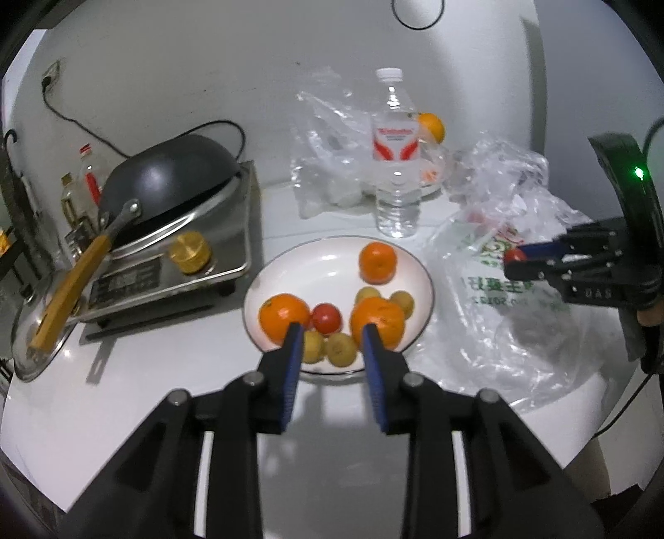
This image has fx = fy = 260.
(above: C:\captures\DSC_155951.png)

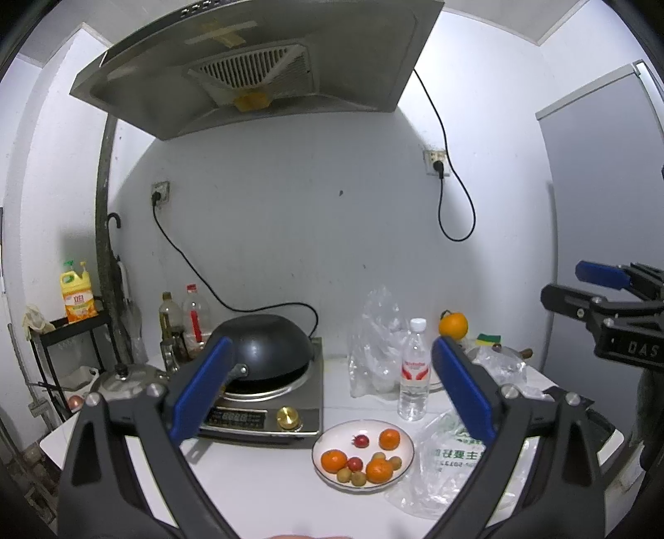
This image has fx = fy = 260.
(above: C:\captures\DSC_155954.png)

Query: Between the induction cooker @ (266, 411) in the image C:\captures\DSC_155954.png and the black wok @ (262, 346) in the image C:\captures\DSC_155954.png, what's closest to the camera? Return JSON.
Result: {"answer": "induction cooker"}
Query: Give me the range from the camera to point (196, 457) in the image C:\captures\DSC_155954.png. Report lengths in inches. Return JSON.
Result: {"answer_in": 13.3}
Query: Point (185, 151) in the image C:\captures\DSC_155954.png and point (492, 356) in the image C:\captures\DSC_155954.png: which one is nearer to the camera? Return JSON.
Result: {"answer": "point (492, 356) in the image C:\\captures\\DSC_155954.png"}
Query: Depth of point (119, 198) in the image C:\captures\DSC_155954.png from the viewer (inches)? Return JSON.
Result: {"answer_in": 30.9}
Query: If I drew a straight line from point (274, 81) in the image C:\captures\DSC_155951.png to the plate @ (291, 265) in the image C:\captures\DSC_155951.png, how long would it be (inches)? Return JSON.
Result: {"answer_in": 18.7}
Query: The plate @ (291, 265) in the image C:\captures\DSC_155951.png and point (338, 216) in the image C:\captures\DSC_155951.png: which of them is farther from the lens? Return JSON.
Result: {"answer": "point (338, 216) in the image C:\\captures\\DSC_155951.png"}
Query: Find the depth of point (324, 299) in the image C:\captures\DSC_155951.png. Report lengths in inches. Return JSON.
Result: {"answer_in": 10.2}
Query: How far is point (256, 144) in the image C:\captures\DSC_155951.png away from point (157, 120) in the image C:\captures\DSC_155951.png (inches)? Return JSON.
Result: {"answer_in": 10.8}
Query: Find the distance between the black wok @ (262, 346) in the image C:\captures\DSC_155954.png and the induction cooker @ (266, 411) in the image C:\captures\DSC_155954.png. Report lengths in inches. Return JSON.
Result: {"answer_in": 6.3}
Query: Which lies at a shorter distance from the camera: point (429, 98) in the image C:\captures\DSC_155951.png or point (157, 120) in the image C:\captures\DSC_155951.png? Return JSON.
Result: {"answer": "point (157, 120) in the image C:\\captures\\DSC_155951.png"}
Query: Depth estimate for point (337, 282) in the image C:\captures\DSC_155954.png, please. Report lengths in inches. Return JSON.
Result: {"answer_in": 31.5}
